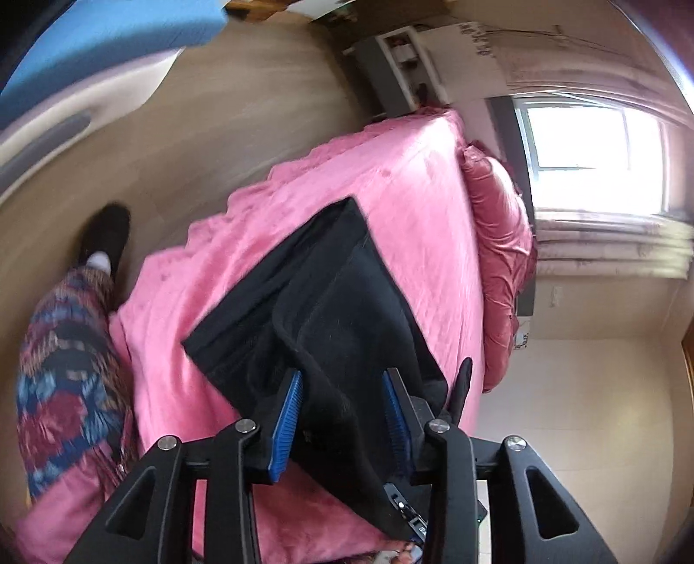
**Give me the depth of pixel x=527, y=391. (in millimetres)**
Approx. 1995mm.

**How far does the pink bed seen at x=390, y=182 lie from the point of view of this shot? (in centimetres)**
Approx. 37.1cm.

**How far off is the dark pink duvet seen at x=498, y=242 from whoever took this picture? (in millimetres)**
Approx. 1075mm.

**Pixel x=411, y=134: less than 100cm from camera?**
Yes.

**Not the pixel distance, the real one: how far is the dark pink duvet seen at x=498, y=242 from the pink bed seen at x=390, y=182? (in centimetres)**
Approx. 97.0cm.

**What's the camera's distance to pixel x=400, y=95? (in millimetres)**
Approx. 1104mm.

